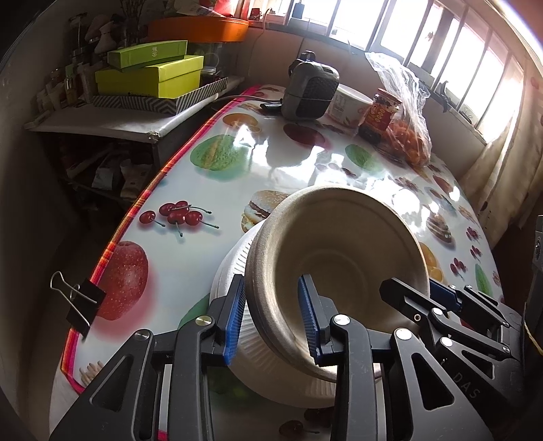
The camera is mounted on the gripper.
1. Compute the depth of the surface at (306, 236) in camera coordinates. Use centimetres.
15.5 cm
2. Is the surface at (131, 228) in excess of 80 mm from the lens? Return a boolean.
true
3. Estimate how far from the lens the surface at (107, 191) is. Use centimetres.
49.9 cm
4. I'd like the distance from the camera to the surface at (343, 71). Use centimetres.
51.6 cm
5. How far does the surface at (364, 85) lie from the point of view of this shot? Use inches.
20.8 in
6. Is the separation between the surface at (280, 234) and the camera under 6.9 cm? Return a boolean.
false
